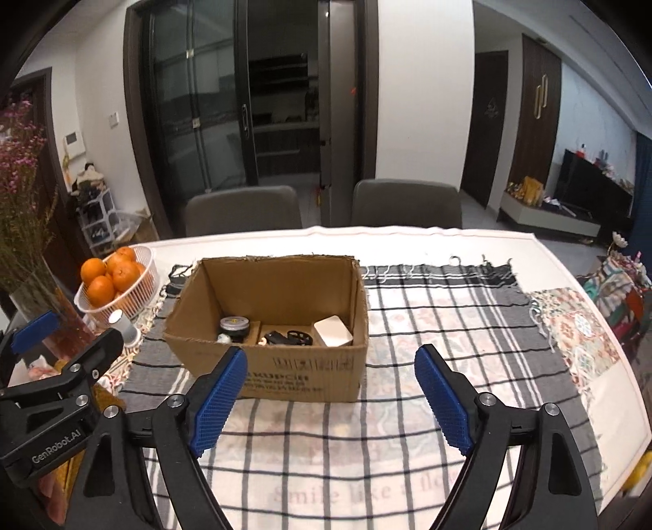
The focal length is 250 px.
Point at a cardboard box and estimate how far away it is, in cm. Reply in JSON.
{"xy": [281, 367], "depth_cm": 25.2}
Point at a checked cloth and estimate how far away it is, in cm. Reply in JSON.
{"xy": [428, 326], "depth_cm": 42.9}
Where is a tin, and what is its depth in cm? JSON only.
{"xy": [234, 325], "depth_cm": 37.6}
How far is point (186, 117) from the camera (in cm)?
113.8
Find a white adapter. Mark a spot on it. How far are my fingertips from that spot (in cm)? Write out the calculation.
Where the fingertips would meet: pixel (332, 350), depth: about 12.9 cm
White adapter: pixel (332, 331), depth: about 38.2 cm
Ahead = object depth - fingertip depth = 38.2 - 12.9 = 25.3 cm
Right of the fingertips: about 0.3 cm
Down from the fingertips: about 4.2 cm
Total distance = sqrt(ahead^2 + right^2 + down^2) = sqrt(25.3^2 + 0.3^2 + 4.2^2) = 25.6 cm
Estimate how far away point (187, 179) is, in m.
1.429
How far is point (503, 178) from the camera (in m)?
2.154
